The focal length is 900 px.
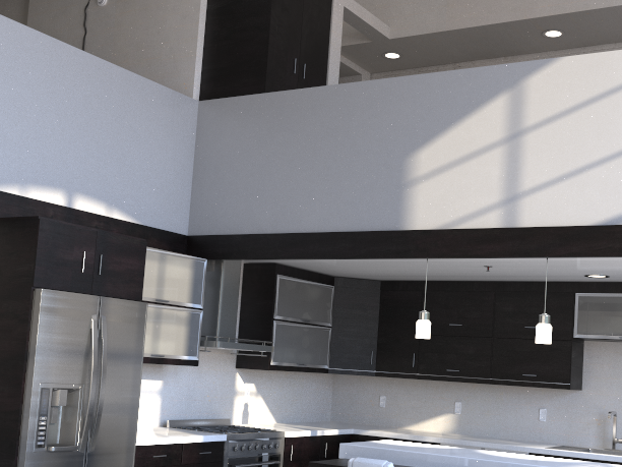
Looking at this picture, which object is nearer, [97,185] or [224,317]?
[97,185]

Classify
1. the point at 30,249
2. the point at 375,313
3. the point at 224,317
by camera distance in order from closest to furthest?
the point at 30,249, the point at 224,317, the point at 375,313

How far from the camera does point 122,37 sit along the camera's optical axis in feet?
26.4

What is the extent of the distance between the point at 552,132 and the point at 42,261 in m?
3.22

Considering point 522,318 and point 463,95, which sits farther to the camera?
point 522,318

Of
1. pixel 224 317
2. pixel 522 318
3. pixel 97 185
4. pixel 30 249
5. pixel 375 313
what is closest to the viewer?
pixel 30 249

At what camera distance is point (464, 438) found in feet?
25.4

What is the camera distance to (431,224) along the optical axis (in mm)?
6086

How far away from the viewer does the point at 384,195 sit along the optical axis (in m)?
6.33

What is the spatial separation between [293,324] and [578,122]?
3260 millimetres

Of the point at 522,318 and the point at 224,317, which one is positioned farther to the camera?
the point at 522,318

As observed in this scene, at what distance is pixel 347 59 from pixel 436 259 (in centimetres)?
339

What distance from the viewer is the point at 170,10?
25.5ft

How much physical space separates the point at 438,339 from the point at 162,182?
2850 millimetres

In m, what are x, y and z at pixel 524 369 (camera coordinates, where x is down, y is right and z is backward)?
(1.17, 1.84, -7.59)

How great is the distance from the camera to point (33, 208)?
6044 millimetres

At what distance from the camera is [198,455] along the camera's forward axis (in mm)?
6344

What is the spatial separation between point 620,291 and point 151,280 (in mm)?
3751

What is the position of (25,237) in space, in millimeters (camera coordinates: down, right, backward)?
(29, -1654, -5393)

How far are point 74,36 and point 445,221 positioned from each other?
4170mm

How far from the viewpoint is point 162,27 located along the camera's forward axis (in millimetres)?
7781

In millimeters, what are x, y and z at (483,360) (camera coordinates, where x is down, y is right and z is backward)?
(1118, 1518, -7815)

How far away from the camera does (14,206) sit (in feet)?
19.5
